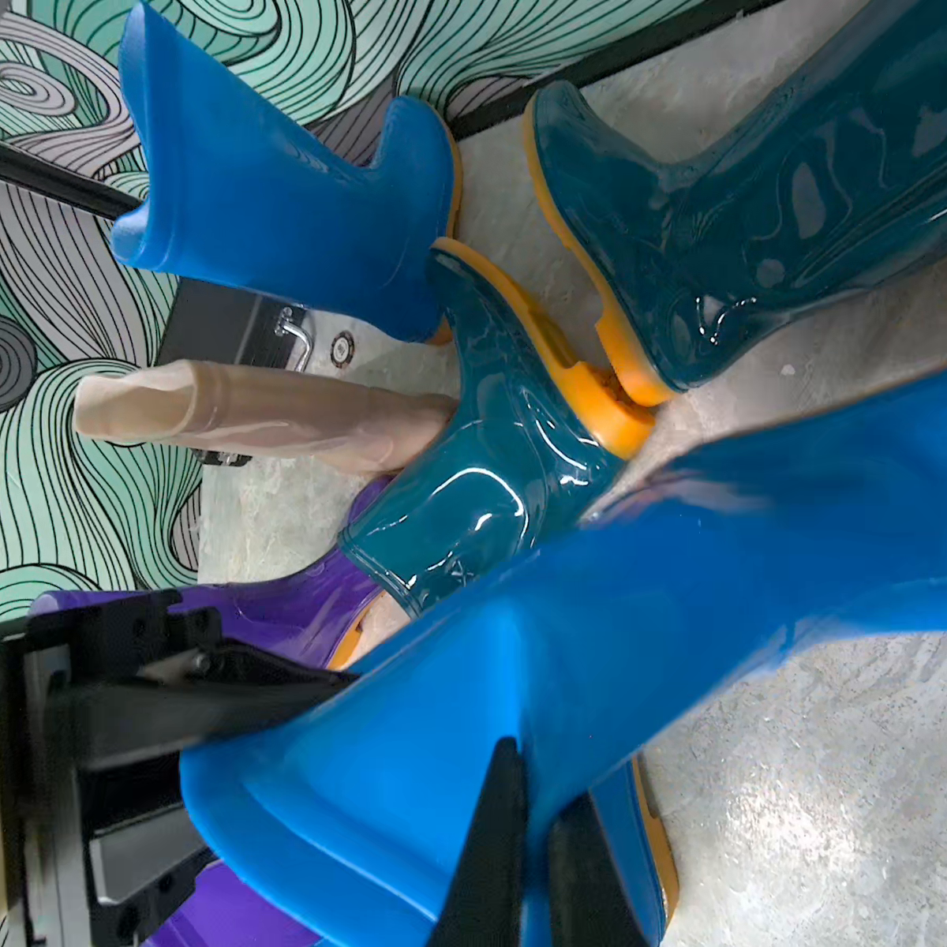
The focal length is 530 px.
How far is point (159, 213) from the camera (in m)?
0.30
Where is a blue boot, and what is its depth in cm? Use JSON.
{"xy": [261, 215], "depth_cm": 35.7}
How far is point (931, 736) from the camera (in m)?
0.32
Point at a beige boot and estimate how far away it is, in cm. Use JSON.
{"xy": [240, 409], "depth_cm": 30.1}
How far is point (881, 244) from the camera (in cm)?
27.6
